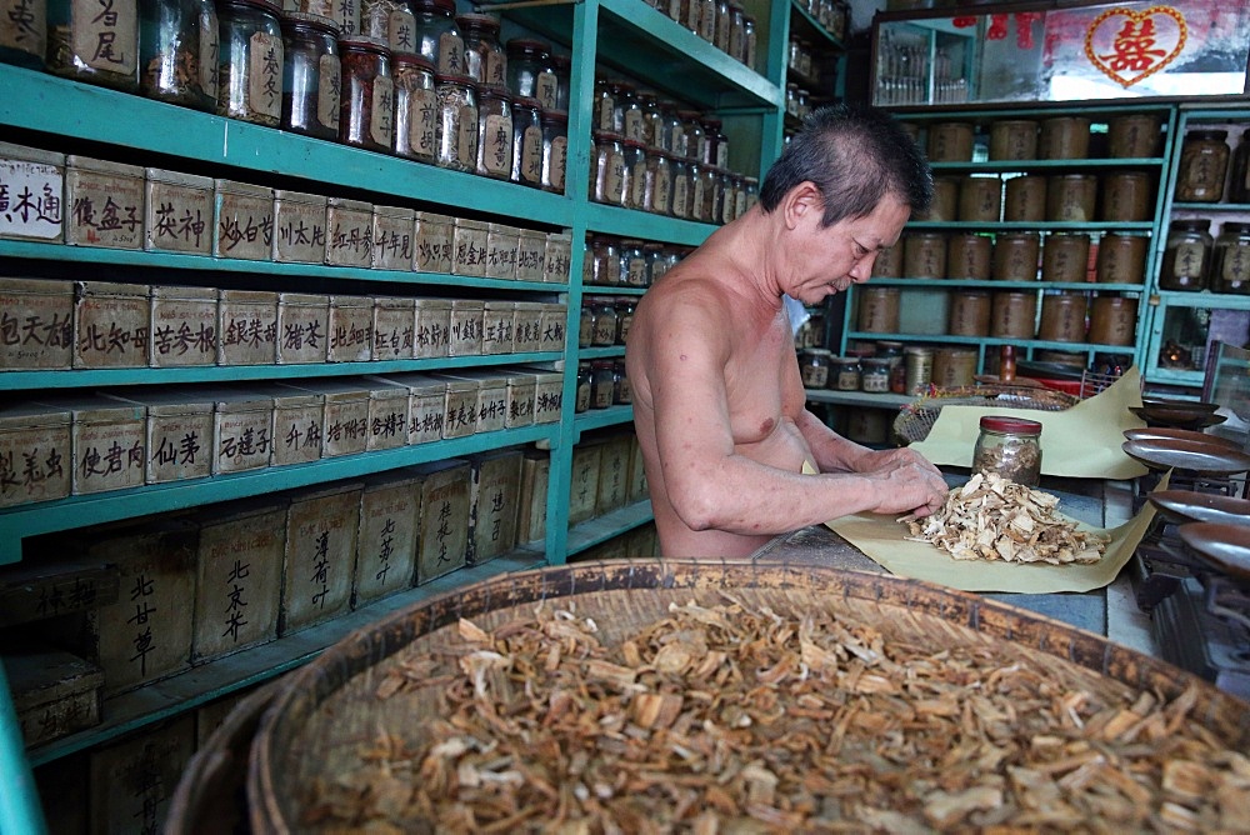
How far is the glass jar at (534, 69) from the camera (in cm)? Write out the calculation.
Edges: (543, 43), (543, 107)
Real size ≈ 19.8 cm
Size in pixels = 107 - 43 = 64 px
Focal length ≈ 910 px
Depth = focal length × real size / size in pixels = 910 × 19.8 / 64 = 281.5 cm
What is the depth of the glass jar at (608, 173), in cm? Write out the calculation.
Edges: (611, 131), (606, 204)
Real size ≈ 24.1 cm
Size in pixels = √((611 - 606)² + (204 - 131)²) = 73 px
Depth = focal length × real size / size in pixels = 910 × 24.1 / 73 = 300.4 cm
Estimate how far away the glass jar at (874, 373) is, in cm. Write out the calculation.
Edges: (875, 357), (875, 393)
Real size ≈ 20.3 cm
Size in pixels = 393 - 357 = 36 px
Depth = focal length × real size / size in pixels = 910 × 20.3 / 36 = 513.1 cm
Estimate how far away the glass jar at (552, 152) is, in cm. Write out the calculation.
Edges: (555, 110), (553, 193)
Real size ≈ 24.9 cm
Size in pixels = √((555 - 553)² + (193 - 110)²) = 83 px
Depth = focal length × real size / size in pixels = 910 × 24.9 / 83 = 273.0 cm
